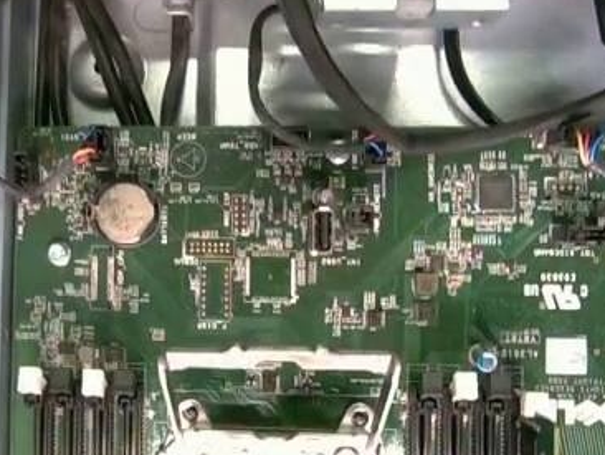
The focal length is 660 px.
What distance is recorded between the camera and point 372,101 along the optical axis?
237 mm

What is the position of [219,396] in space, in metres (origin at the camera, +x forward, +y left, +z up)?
(0.217, 0.028, -0.056)

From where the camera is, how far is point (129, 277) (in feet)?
0.711

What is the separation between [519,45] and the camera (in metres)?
0.241

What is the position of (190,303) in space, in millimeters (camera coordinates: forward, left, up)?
(218, 38, -26)

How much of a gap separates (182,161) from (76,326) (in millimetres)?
67

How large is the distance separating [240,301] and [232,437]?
0.044 metres

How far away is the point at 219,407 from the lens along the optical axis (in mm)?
217

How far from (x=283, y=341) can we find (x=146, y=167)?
74 millimetres

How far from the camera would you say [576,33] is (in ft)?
0.796

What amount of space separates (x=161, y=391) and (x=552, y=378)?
12.8 centimetres

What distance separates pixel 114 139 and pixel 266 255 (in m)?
0.065

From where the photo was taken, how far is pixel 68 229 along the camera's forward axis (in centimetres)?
21.6

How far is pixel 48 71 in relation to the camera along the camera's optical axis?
0.230 meters

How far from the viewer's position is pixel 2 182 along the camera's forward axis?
189 mm

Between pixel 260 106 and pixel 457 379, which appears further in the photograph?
pixel 260 106

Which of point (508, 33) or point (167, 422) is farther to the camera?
point (508, 33)

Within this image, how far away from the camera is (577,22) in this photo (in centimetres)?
24.3

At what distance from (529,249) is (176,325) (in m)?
0.119

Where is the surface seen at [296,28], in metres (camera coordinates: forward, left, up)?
(0.155, 0.002, 0.047)
